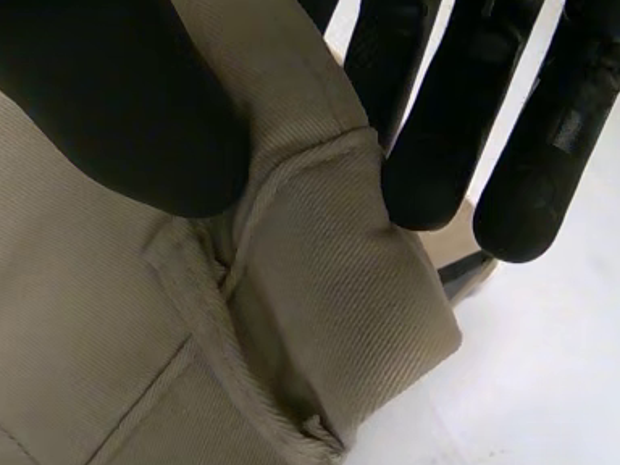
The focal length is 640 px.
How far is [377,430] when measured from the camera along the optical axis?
0.243 metres

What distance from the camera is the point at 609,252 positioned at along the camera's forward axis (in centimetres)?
42.1

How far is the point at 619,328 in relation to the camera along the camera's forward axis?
0.370 metres

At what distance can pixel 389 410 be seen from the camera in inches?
9.90

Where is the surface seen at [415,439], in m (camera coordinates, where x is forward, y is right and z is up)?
(0.249, 0.042, -0.082)

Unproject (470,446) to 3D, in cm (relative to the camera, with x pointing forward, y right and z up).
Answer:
(26.0, 6.6, -8.8)

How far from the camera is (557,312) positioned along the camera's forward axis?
347mm

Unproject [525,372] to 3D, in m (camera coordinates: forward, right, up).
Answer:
(0.305, 0.104, -0.068)

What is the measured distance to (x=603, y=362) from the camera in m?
0.341

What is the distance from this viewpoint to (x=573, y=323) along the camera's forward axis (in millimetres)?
349

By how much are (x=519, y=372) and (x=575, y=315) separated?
0.074 meters

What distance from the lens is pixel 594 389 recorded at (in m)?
0.323

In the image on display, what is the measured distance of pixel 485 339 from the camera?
0.304 meters

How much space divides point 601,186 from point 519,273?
17.4cm
